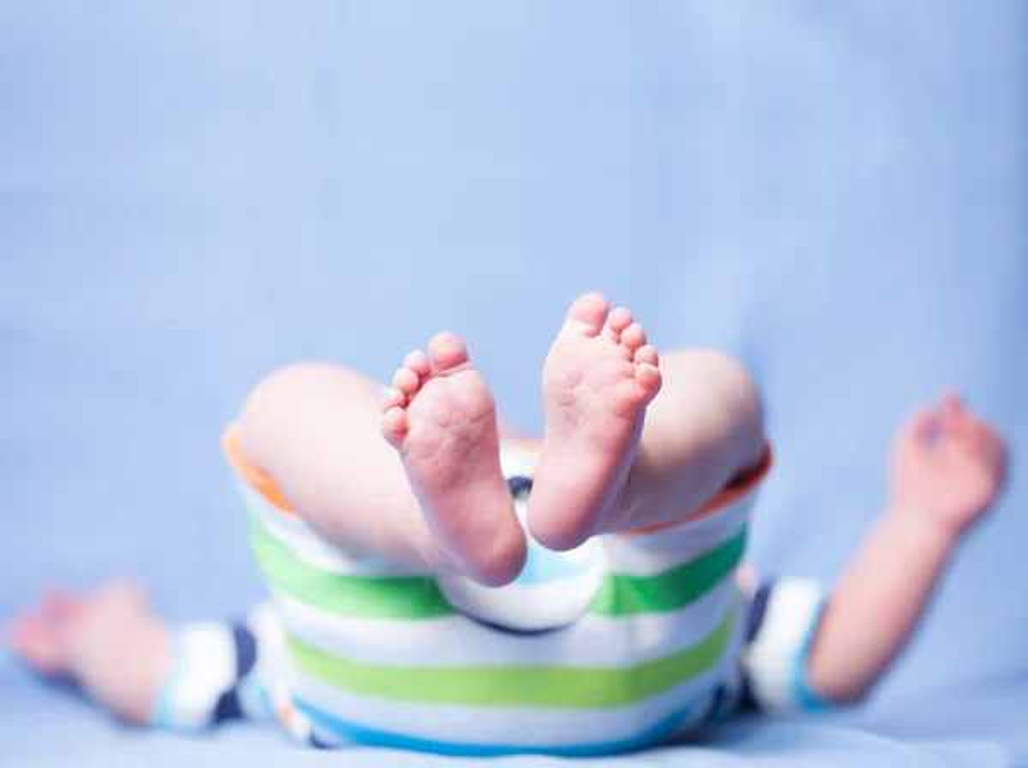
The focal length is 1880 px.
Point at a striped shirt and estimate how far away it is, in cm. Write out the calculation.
Pixel: (492, 672)
Opposite edges: (286, 636), (739, 636)
Apparent size = 739 - 286 = 453 px
Real size: about 21.0 cm
Distance from the camera = focal length * real size / apparent size = 1880 * 21.0 / 453 = 87.2 cm
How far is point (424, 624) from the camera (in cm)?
85.9
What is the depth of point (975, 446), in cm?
107.3
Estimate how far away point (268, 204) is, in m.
1.202
